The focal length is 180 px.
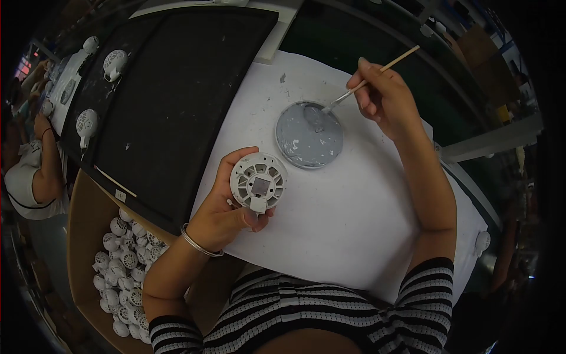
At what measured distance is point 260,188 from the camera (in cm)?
18.1

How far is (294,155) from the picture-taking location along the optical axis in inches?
9.59

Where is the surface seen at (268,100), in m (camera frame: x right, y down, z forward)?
(-0.006, -0.121, 0.263)

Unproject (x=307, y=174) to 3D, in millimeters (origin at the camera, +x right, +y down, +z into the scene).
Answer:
(51, -5, 259)

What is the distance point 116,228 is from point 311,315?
60.8cm

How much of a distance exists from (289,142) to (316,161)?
0.046 m

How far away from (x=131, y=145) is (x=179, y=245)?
19.2cm

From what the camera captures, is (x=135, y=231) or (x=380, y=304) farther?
(x=135, y=231)

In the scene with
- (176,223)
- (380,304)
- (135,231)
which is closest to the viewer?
(176,223)

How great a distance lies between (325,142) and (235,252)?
0.668ft

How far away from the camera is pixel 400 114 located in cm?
14.7

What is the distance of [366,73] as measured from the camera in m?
0.154

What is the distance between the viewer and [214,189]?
191 millimetres

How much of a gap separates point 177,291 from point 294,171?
0.868 ft

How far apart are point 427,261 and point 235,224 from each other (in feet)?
0.878

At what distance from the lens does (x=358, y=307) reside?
0.558 ft

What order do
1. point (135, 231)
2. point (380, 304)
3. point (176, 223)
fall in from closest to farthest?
1. point (176, 223)
2. point (380, 304)
3. point (135, 231)

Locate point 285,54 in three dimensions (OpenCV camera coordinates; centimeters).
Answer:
(2.3, -22.2, 27.2)

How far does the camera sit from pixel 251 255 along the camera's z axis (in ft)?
0.803

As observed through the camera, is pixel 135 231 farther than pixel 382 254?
Yes

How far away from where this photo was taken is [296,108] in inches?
9.91

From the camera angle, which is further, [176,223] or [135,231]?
[135,231]

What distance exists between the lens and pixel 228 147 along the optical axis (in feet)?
0.843
